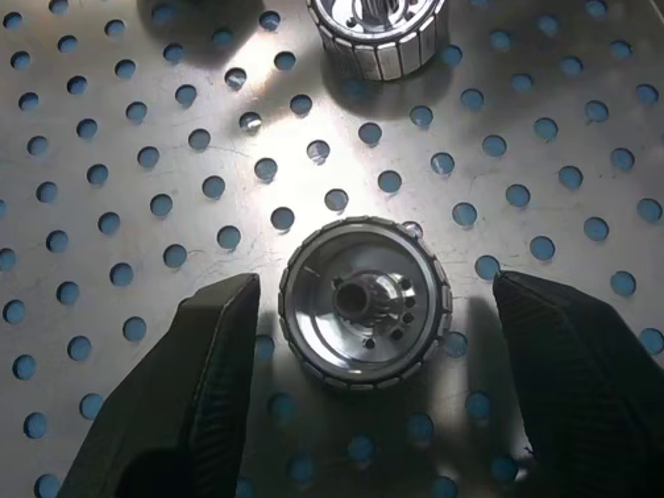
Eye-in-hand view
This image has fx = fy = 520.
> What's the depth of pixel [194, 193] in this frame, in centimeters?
13.5 centimeters
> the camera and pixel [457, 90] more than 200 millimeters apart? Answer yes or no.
no
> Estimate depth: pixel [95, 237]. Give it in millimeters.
133 millimeters
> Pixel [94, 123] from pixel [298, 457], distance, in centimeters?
10.4 centimeters
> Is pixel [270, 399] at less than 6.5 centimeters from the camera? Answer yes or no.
no
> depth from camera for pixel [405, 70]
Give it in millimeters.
136 millimeters
